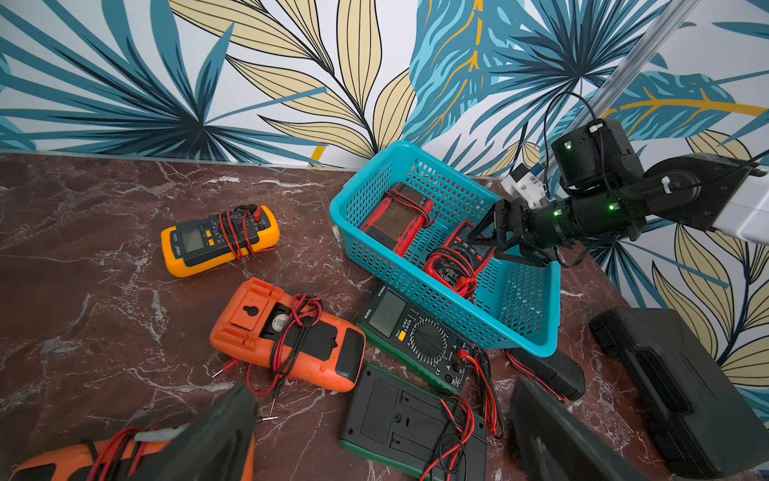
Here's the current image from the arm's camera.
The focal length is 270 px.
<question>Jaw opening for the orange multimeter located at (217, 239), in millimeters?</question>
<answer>71 mm</answer>
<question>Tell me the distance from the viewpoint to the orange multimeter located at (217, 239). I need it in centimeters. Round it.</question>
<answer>37 cm</answer>
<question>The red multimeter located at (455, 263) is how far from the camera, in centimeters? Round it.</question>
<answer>45 cm</answer>
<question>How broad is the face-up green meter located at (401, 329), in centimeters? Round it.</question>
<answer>8 cm</answer>
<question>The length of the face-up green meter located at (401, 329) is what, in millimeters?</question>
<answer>164 mm</answer>
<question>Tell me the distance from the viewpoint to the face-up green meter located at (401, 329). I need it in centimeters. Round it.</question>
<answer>39 cm</answer>
